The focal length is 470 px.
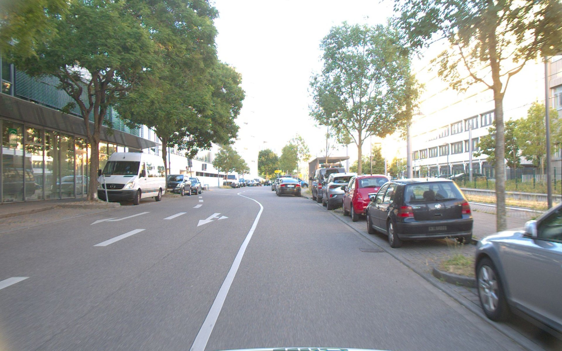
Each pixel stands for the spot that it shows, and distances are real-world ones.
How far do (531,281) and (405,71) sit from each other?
15019 millimetres

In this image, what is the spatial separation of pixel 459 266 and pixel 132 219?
11.6 meters

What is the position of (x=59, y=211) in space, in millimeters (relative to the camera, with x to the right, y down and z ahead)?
(-8669, 1433, 18114)

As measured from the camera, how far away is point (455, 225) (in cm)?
948

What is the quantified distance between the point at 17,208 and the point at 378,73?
48.5ft

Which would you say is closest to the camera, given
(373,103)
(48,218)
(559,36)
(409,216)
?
(559,36)

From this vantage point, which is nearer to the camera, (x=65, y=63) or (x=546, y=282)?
(x=546, y=282)

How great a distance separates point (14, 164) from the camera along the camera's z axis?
26.9m

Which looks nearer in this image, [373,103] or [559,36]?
[559,36]

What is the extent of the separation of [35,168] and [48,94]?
365 centimetres

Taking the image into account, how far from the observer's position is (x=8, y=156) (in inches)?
929

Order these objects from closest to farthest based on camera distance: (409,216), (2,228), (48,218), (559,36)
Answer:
(559,36) < (409,216) < (2,228) < (48,218)

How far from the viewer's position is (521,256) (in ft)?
14.9

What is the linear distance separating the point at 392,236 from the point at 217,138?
23823 millimetres

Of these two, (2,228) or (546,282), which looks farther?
(2,228)

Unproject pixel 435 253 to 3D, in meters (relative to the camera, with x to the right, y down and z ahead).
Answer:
(2.93, 1.50, 9.23)

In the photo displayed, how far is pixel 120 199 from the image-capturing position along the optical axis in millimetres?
22568

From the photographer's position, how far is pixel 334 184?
21190 mm

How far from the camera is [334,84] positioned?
1846 centimetres

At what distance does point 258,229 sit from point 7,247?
6.20 metres

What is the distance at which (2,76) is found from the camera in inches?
800

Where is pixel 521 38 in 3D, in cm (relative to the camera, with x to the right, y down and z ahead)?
(320, -174, 640)

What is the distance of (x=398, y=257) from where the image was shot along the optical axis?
9.14m
